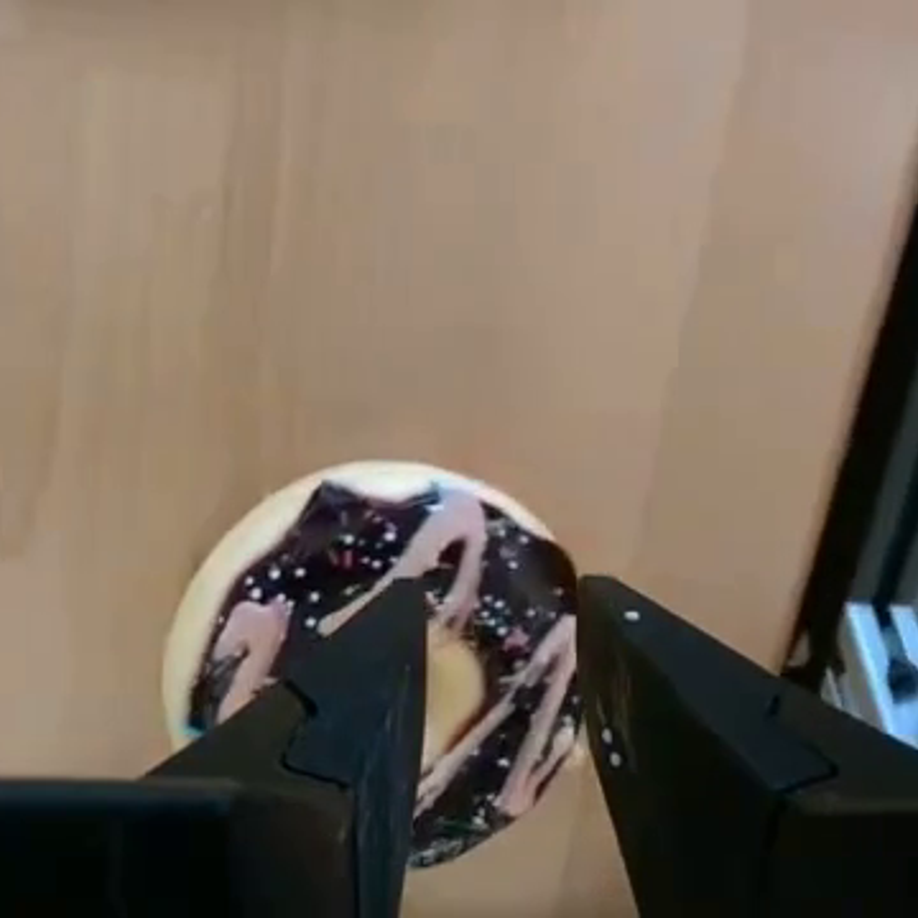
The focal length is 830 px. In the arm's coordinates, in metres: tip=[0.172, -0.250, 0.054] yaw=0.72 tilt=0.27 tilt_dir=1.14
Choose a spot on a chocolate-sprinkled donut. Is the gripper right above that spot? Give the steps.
Chocolate-sprinkled donut: pixel (373, 541)
Going straight down, the gripper lands at: (395, 513)
Offset right in the picture: about -0.005 m
Offset up in the picture: about -0.005 m
Picture right, in the arm's axes = (cos(yaw), sin(yaw)) = (cos(0.72), sin(0.72)) = (0.752, 0.659)
Picture up, in the arm's axes = (-sin(yaw), cos(yaw)) = (-0.659, 0.752)
Move = offset right * picture right + offset up * picture up = -0.005 * (0.752, 0.659) + (-0.005) * (-0.659, 0.752) = (0.000, -0.007) m
Target = tip + move = (0.172, -0.250) + (0.000, -0.007) = (0.172, -0.257) m
Distance to move = sqrt(0.000^2 + (-0.007)^2) = 0.007 m
Lined up (within 0.02 m)? 0.007 < 0.02, so yes
